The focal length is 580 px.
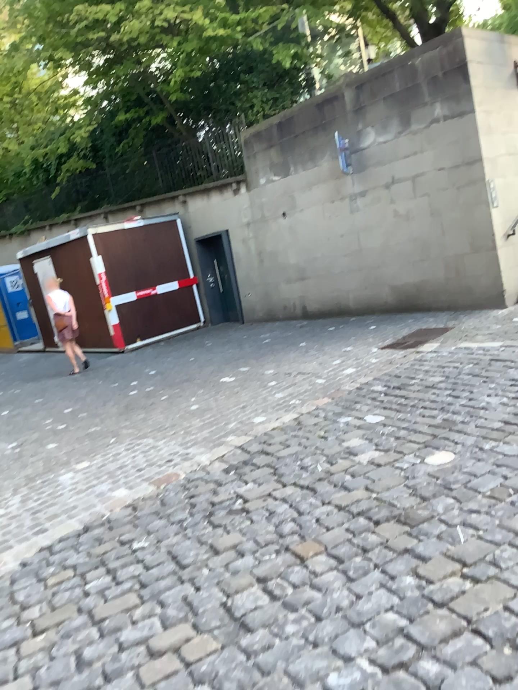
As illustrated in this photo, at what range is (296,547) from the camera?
2.66 metres

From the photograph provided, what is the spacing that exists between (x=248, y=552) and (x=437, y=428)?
167 cm

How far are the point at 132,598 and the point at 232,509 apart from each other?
2.80ft

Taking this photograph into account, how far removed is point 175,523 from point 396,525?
4.15 feet

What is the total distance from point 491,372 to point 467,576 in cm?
289

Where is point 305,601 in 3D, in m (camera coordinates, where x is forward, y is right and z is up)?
(2.23, 0.18, -1.02)

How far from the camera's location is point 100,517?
353 cm

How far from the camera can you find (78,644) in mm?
2264

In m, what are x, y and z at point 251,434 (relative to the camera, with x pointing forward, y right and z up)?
(4.58, -0.05, -0.77)

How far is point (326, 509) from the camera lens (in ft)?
9.75

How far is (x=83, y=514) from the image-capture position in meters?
3.62

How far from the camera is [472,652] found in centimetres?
178

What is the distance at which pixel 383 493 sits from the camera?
9.87 ft

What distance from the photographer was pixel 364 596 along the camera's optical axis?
2178 mm

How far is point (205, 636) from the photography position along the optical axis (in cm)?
215

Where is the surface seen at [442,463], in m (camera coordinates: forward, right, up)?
(3.20, 1.03, -0.70)
